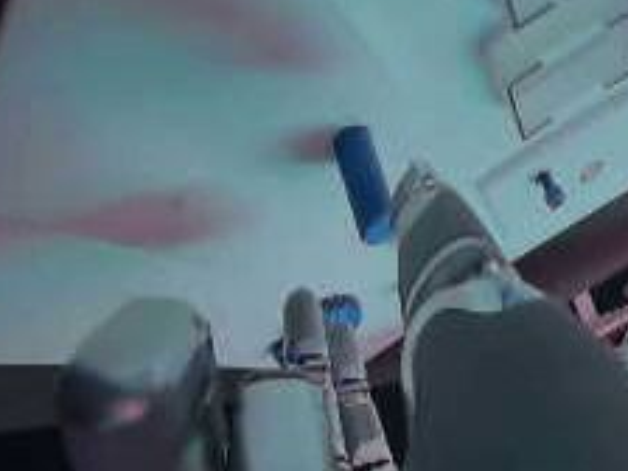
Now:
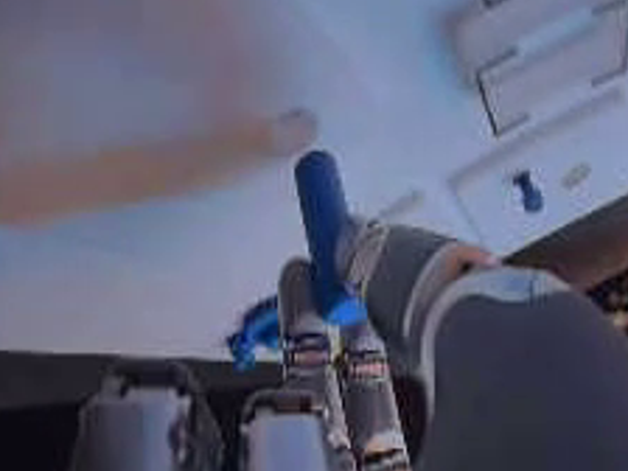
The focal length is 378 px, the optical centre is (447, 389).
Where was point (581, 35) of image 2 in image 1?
[596, 45]
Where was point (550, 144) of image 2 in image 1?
[569, 143]
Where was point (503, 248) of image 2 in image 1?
[525, 243]
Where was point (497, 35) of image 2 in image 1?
[524, 51]
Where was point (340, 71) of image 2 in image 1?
[386, 88]
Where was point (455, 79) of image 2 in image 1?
[487, 92]
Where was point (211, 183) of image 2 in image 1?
[265, 193]
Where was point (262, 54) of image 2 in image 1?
[319, 74]
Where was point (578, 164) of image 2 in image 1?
[593, 160]
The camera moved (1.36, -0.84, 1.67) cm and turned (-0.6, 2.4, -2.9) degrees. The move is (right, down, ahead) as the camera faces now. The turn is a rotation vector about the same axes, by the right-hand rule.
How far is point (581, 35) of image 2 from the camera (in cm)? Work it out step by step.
Same point in image 1: (596, 45)
Lens distortion: too large to triangulate
Estimated depth: about 11.7 cm
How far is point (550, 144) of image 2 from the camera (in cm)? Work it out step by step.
Same point in image 1: (569, 143)
Lens distortion: too large to triangulate
Estimated depth: about 20.2 cm
